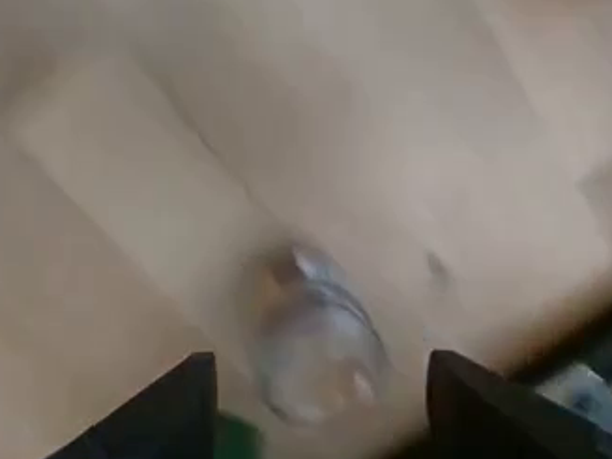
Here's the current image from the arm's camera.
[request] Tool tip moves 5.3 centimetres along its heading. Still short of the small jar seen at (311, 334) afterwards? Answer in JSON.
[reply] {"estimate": true}
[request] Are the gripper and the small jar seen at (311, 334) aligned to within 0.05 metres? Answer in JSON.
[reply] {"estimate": true}
